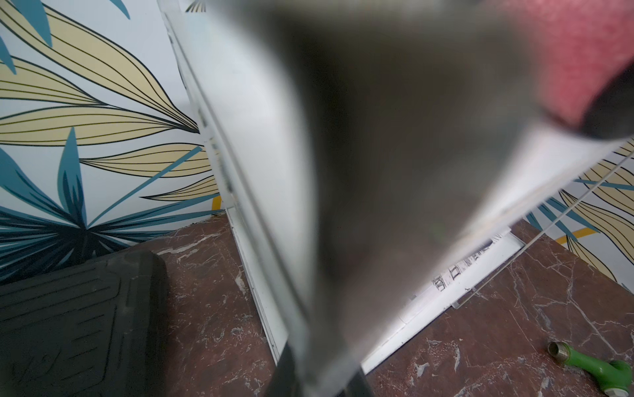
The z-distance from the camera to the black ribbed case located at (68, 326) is 25.4 cm.
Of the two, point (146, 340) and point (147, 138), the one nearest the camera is point (146, 340).
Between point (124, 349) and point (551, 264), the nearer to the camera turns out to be point (124, 349).
